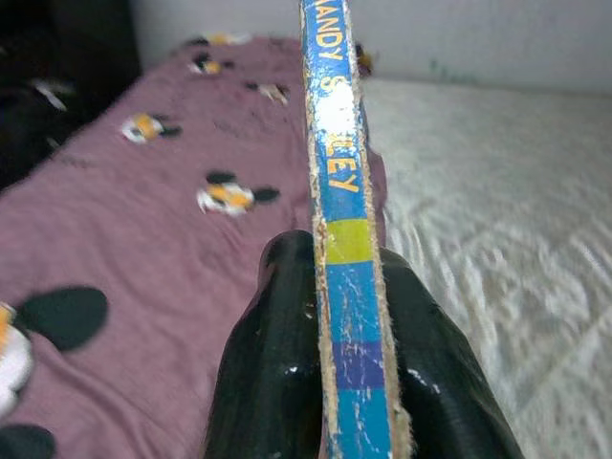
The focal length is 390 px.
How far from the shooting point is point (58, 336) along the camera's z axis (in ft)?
1.315

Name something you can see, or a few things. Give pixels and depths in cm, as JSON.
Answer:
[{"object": "blanket", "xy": [125, 220], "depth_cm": 57.3}, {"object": "book", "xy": [343, 240], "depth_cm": 6.3}]

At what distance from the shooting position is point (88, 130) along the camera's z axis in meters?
0.818

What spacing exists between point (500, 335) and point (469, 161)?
0.466 metres

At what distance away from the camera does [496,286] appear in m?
0.526

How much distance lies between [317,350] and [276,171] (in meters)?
0.655

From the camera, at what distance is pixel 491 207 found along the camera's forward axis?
0.684 m

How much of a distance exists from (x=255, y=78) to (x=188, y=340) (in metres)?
0.829

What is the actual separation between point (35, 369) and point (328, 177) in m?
0.423

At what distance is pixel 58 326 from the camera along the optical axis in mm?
412

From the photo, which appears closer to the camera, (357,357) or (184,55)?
(357,357)

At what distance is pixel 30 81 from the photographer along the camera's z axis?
1.005 meters

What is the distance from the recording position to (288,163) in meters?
0.729

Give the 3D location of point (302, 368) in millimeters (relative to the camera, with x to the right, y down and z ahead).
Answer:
(-1, 22, 61)

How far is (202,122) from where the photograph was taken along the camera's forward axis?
2.787 feet

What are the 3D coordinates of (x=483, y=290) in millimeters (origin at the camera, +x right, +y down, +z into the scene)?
(237, 83, 520)

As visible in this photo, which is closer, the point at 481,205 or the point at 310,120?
the point at 310,120

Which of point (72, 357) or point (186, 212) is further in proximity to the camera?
point (186, 212)
